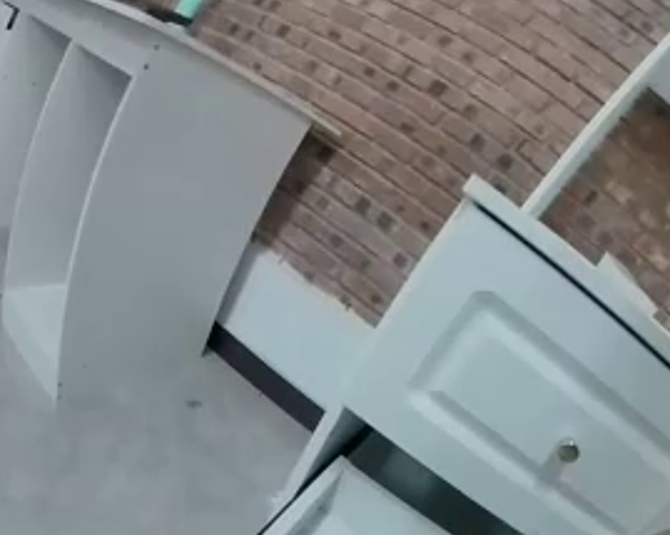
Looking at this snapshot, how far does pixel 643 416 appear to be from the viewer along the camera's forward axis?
222 millimetres

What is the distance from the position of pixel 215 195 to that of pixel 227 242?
0.155m

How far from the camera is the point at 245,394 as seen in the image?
1146 millimetres

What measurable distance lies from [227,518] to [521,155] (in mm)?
1077

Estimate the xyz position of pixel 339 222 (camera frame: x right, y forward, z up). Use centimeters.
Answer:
(1.2, 112.6, 12.3)

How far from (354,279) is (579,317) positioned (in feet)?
2.817

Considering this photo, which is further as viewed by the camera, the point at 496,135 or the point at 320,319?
the point at 320,319

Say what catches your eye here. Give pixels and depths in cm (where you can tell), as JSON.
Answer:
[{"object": "brick wall", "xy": [452, 1]}, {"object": "knob", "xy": [571, 451], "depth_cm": 23.5}]

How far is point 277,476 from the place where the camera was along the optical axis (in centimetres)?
88.0

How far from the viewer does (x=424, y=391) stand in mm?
320

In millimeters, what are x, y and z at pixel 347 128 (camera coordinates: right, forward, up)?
(20, 1126, 385)

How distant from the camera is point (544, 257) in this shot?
0.889 feet

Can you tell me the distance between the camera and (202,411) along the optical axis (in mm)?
1004

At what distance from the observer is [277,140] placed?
970 mm

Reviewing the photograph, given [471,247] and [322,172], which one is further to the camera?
[322,172]

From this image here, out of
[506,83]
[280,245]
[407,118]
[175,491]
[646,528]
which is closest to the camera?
[646,528]

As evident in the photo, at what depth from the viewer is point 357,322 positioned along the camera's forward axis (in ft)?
3.566

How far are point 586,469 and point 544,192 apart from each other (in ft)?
1.682
